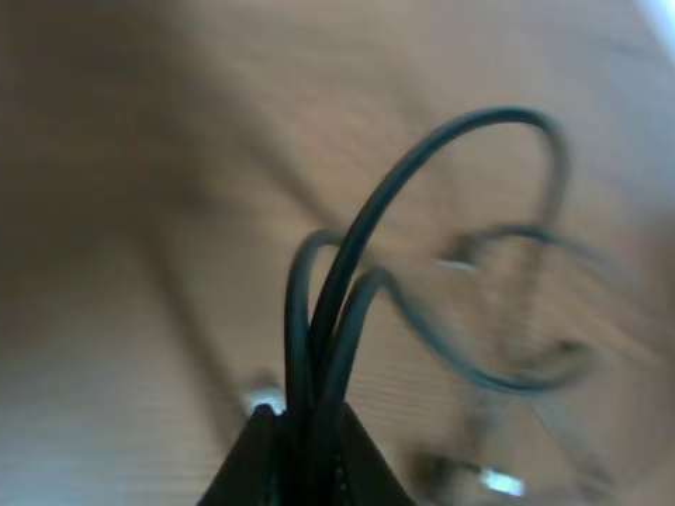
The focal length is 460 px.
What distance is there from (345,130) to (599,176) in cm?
23.4

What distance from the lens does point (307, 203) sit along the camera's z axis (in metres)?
0.183

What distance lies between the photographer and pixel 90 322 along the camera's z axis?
0.435 ft

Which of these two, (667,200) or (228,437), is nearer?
(228,437)

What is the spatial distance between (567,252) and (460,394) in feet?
0.434

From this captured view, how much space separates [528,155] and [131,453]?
0.259m

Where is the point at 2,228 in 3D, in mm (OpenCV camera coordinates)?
(-93, -7, 119)

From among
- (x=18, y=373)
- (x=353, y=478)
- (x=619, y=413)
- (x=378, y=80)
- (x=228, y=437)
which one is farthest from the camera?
(x=619, y=413)

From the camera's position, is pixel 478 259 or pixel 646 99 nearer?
pixel 478 259

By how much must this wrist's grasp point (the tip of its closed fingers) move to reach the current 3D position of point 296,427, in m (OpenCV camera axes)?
(0.002, -0.004, -0.018)

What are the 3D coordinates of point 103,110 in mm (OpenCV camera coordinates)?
(-72, -44, 135)

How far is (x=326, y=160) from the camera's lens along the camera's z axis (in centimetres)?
18.9

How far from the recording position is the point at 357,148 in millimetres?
199

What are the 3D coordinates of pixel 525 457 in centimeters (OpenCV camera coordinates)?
(11.2, 12.3, 28.2)

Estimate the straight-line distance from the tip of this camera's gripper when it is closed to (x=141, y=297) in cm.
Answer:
7.5

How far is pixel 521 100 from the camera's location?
27.7 cm

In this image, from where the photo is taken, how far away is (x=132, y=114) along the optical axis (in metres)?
0.140

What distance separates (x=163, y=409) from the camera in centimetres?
14.7

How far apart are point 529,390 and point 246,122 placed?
23.0 centimetres

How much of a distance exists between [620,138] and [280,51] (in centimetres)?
30.0

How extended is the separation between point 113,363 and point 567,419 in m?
0.293

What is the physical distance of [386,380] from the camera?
0.209 meters

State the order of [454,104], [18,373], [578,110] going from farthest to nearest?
[578,110], [454,104], [18,373]

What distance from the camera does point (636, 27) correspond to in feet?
1.241

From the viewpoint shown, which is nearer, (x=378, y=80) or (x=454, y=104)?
(x=378, y=80)

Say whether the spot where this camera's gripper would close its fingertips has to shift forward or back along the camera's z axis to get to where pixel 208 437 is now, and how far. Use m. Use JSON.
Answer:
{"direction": "forward", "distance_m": 0.062}

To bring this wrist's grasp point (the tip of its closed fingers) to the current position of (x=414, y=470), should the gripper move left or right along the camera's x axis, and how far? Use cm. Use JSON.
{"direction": "right", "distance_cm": 4.5}
